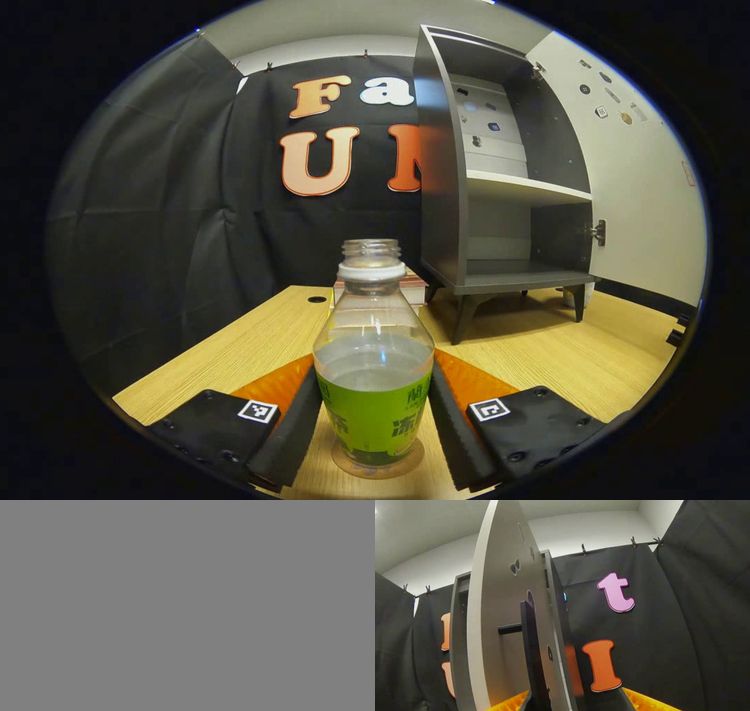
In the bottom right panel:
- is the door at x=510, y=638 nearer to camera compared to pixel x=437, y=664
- yes
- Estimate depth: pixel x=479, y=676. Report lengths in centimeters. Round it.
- 10 cm
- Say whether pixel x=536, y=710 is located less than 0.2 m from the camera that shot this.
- yes
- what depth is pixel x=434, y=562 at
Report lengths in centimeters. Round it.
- 174 cm
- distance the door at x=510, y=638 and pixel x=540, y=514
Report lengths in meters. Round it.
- 2.05 m
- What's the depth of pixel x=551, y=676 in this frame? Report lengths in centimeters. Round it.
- 27 cm
